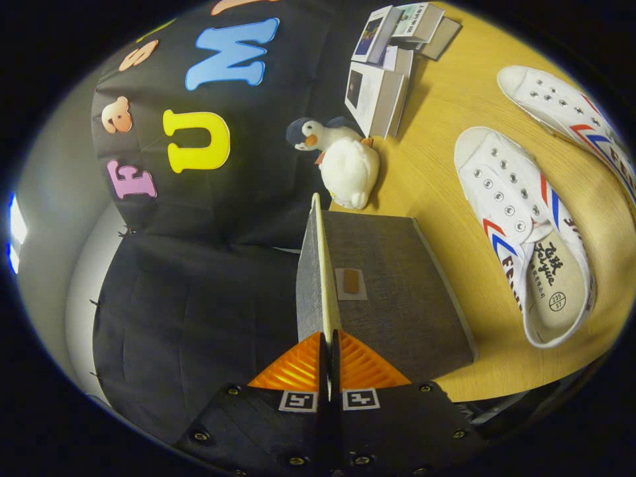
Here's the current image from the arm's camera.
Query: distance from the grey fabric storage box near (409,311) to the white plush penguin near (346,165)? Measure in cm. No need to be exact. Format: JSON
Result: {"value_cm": 36}
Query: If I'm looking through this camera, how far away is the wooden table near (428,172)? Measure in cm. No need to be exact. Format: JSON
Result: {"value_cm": 30}
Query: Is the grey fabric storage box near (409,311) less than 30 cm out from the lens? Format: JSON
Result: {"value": true}
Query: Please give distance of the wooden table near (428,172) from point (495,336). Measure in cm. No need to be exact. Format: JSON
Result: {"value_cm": 28}
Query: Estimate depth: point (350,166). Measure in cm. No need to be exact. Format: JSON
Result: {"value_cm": 43}
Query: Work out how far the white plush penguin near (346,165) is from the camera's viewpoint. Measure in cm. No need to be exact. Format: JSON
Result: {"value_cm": 44}
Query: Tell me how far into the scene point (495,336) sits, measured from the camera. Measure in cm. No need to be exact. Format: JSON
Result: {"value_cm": 16}
